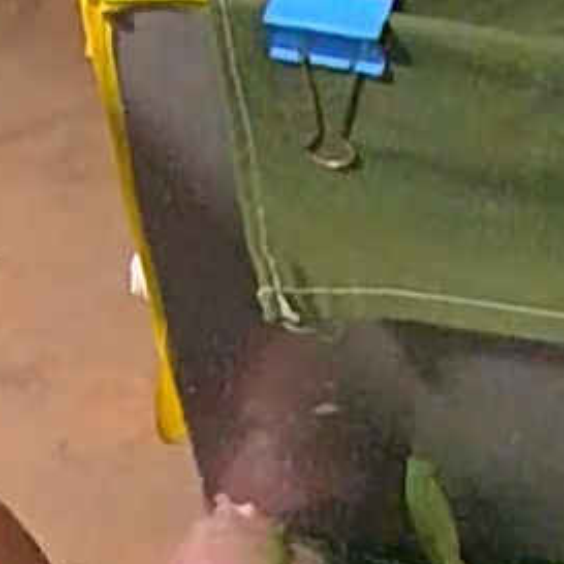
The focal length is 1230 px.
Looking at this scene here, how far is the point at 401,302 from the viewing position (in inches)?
15.13

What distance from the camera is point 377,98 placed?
0.336 meters

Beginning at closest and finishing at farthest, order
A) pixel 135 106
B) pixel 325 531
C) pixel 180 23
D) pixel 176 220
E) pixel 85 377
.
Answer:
pixel 180 23 < pixel 135 106 < pixel 176 220 < pixel 325 531 < pixel 85 377

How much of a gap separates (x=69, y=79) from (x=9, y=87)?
4.23 inches

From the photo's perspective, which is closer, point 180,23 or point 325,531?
point 180,23

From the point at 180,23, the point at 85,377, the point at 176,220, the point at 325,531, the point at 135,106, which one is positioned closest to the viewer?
the point at 180,23

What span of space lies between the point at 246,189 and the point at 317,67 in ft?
0.176

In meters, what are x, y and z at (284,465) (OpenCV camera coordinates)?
(0.001, 0.079, 0.532)

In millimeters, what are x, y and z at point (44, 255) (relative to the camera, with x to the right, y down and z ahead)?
(-315, -36, 1619)

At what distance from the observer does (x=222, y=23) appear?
32.6 cm

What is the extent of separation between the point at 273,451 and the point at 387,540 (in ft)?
0.238

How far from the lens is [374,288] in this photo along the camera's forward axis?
0.382m

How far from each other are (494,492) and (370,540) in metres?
0.094

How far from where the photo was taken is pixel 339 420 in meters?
0.484

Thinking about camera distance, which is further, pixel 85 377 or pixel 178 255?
pixel 85 377

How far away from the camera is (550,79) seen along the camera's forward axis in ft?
1.045

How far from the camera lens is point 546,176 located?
34.6 centimetres

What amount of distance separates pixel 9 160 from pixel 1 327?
0.229 metres

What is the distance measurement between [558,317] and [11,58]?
1411 millimetres

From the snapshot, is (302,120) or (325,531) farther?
(325,531)

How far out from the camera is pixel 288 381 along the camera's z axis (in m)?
0.474

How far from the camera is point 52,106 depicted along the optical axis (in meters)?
1.629

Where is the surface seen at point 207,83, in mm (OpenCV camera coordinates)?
(-21, -56, 345)
